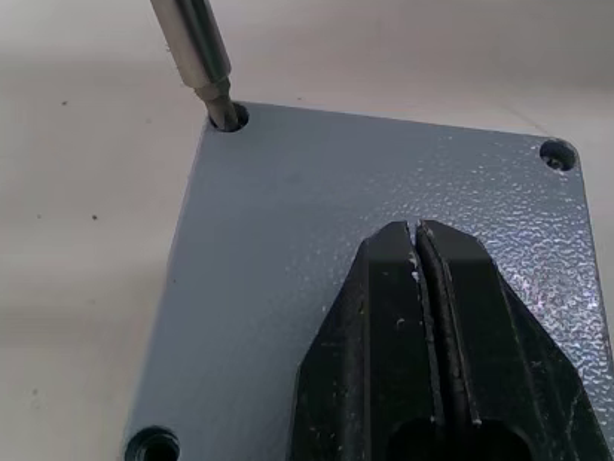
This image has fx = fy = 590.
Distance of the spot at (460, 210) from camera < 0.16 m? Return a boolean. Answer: true
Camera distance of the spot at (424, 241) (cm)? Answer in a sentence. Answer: From where the picture was taken, the spot at (424, 241) is about 9.4 cm away.
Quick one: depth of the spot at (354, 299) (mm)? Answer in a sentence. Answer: The estimated depth of the spot at (354, 299) from the camera is 82 mm.
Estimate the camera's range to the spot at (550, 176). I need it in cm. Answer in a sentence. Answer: From the lens, the spot at (550, 176) is about 11.2 cm away.
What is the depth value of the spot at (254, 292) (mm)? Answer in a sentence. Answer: From the viewpoint of this photo, the spot at (254, 292) is 99 mm away.
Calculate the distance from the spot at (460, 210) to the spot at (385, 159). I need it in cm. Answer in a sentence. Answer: In the real scene, the spot at (460, 210) and the spot at (385, 159) are separated by 1.7 cm, point to point.
